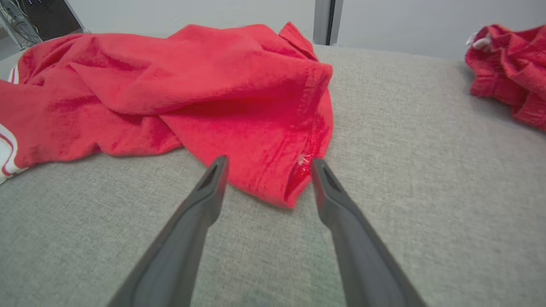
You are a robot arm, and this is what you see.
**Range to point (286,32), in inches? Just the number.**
10

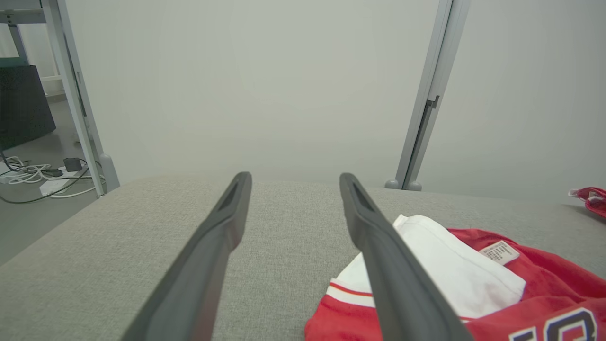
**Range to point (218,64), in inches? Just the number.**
25

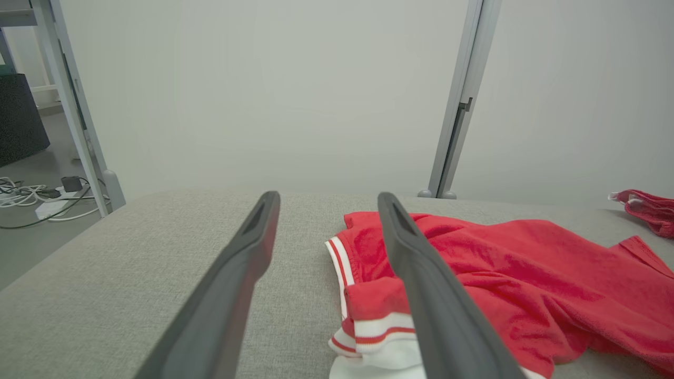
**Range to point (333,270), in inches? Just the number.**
11

